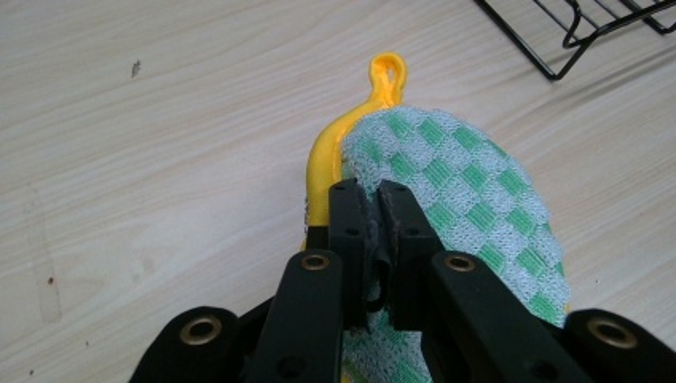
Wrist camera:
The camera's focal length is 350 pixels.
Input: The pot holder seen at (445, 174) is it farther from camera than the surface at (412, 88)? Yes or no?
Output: No
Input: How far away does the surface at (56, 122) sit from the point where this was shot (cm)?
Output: 23.5 cm
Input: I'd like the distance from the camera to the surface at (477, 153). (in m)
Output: 0.140 m
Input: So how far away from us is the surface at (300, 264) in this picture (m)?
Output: 0.072 m
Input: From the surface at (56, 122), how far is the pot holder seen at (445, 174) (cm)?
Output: 25.8 cm
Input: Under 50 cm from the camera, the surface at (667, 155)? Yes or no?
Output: Yes
